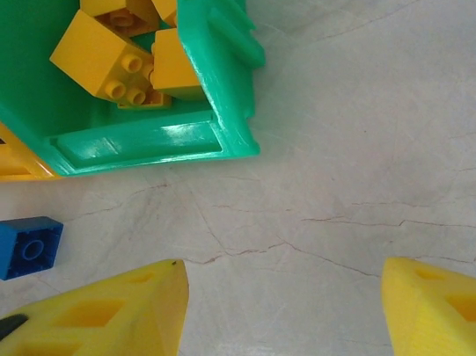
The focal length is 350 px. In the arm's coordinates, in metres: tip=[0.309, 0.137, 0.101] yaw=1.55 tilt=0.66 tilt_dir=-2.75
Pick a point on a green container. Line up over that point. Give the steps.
Green container: pixel (79, 132)
Spot straight below the gripper: (334, 236)
Error right in the picture ≈ -0.120 m
Error up in the picture ≈ 0.055 m
Picture right, in the arm's axes = (cos(yaw), sin(yaw)) = (cos(1.55), sin(1.55)) = (0.021, 1.000)
Picture up, in the arm's axes = (-sin(yaw), cos(yaw)) = (-1.000, 0.021)
Move = error right * picture right + error up * picture up = -0.120 * (0.021, 1.000) + 0.055 * (-1.000, 0.021) = (-0.058, -0.119) m
Target = tip + move = (0.309, 0.137) + (-0.058, -0.119) = (0.251, 0.018) m
Length of the move = sqrt((-0.058)^2 + (-0.119)^2) = 0.132 m
Already lined up (within 0.02 m)? 0.132 >= 0.02, so no
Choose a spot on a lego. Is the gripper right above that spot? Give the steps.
Lego: pixel (28, 239)
Spot straight below the gripper: (334, 236)
Error right in the picture ≈ -0.190 m
Error up in the picture ≈ -0.005 m
Picture right, in the arm's axes = (cos(yaw), sin(yaw)) = (cos(1.55), sin(1.55)) = (0.021, 1.000)
Picture up, in the arm's axes = (-sin(yaw), cos(yaw)) = (-1.000, 0.021)
Move = error right * picture right + error up * picture up = -0.190 * (0.021, 1.000) + (-0.005) * (-1.000, 0.021) = (0.001, -0.190) m
Target = tip + move = (0.309, 0.137) + (0.001, -0.190) = (0.310, -0.053) m
Length of the move = sqrt(0.001^2 + (-0.190)^2) = 0.190 m
Lined up (within 0.02 m)? 0.190 >= 0.02, so no
